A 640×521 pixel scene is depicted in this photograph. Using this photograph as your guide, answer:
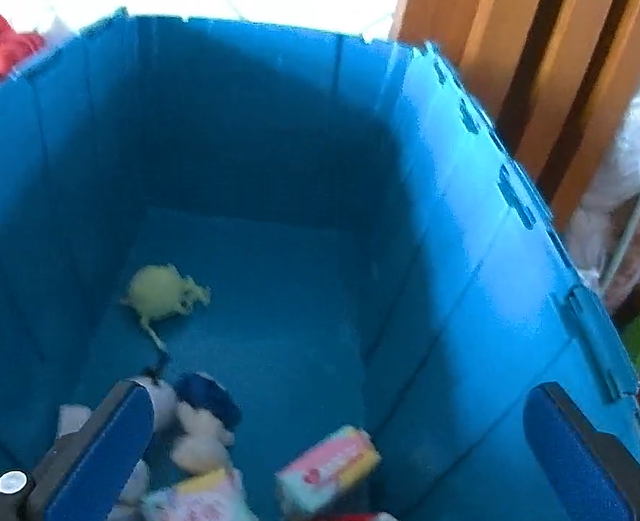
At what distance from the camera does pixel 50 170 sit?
342 millimetres

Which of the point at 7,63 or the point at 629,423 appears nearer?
the point at 629,423

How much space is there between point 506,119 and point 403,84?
33.3cm

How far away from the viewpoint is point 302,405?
1.489ft

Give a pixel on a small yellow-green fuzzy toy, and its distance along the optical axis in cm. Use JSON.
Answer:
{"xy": [160, 296], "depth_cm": 48.7}

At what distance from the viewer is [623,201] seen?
2.686 ft

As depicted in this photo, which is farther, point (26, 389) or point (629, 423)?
point (26, 389)

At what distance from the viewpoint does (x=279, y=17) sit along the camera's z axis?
27.28 inches

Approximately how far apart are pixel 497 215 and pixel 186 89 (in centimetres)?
42.6

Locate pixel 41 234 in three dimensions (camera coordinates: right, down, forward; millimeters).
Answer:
(-242, -21, 340)

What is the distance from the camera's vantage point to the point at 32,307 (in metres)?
0.332

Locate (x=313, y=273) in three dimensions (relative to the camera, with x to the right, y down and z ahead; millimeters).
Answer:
(-9, 17, 594)

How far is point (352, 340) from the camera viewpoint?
1.729 ft

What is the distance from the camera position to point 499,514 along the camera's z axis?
0.198m

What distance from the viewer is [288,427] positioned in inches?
17.11

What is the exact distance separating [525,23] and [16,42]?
0.820 meters

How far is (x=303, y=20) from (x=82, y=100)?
0.460m

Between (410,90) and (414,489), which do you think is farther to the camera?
(410,90)
